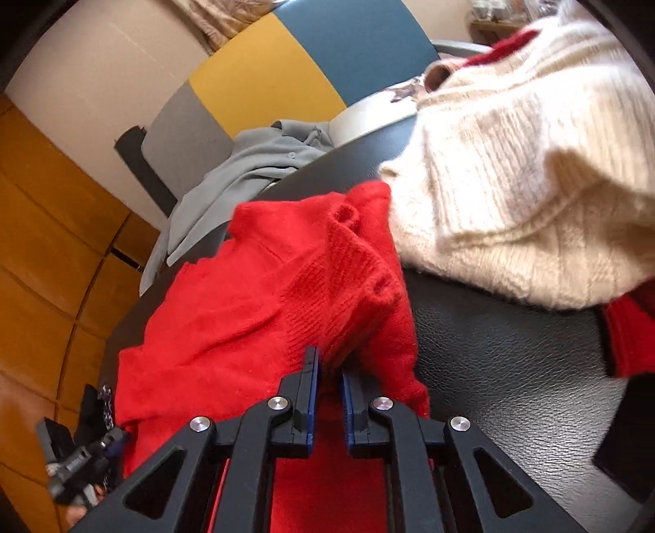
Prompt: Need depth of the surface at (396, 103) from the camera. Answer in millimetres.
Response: Around 441 mm.

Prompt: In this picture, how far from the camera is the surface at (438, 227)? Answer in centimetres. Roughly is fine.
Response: Around 13 cm.

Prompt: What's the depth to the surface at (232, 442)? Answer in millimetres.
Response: Around 61 mm.

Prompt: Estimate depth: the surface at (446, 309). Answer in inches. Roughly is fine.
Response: Around 5 in.

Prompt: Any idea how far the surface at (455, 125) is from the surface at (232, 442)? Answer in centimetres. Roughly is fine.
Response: Around 21 cm.

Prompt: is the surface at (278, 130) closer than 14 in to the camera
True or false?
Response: False.

